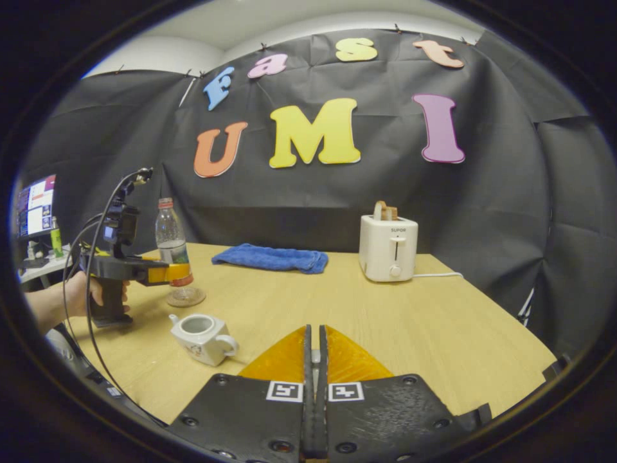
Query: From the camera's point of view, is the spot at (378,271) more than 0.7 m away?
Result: no
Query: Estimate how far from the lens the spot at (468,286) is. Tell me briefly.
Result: Somewhere near 0.373 m.
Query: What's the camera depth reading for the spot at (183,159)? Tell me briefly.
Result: The camera is 0.944 m from the spot at (183,159).
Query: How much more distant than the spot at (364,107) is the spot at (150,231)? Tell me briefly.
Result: About 0.340 m further away.
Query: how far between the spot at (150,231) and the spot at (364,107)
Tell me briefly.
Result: Best guess: 1.304 m.
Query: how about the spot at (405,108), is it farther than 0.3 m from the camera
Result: yes
